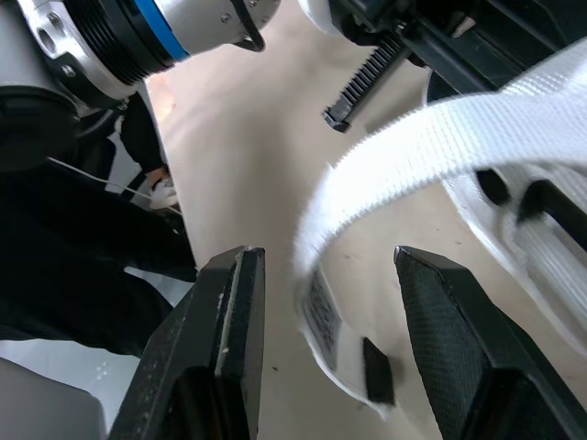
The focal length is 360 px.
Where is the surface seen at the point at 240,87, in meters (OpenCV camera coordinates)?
(-0.039, -0.096, 0.256)

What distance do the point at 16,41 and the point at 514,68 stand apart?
0.216 m

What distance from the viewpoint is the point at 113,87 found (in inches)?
7.50

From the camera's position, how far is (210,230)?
221mm

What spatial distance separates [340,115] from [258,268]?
9.5cm

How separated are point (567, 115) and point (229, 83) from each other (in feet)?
0.791

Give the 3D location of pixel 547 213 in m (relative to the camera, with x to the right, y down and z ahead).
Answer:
(0.060, -0.002, 0.086)

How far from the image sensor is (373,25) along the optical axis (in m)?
0.118

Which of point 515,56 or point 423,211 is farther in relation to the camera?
point 423,211

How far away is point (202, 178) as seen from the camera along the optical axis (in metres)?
0.245

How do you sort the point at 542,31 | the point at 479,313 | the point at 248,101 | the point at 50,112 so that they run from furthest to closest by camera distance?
the point at 248,101 > the point at 50,112 > the point at 542,31 > the point at 479,313

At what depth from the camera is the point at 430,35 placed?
11.5 cm

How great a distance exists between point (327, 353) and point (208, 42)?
0.543 feet

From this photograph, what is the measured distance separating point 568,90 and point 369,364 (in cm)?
8.9

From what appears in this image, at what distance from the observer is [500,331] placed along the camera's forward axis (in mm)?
63

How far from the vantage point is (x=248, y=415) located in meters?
0.062

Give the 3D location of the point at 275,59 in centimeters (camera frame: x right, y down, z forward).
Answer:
(-1.4, -11.1, 24.2)

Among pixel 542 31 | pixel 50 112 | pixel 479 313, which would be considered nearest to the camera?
pixel 479 313

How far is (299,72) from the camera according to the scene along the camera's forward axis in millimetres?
222

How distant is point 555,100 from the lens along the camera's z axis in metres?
0.064

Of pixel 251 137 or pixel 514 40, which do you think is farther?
pixel 251 137

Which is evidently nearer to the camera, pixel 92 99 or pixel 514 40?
pixel 514 40

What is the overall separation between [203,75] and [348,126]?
19.0 centimetres
